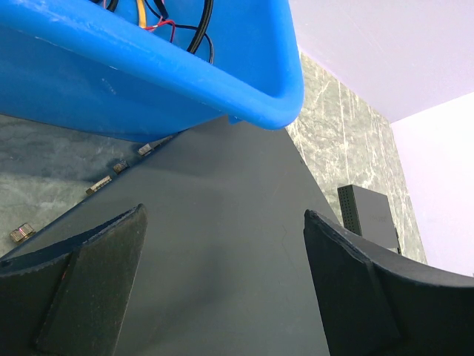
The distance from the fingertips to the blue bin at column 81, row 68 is 9.1 centimeters.
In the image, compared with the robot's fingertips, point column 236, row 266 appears lower.
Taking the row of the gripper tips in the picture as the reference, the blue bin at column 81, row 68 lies above it.
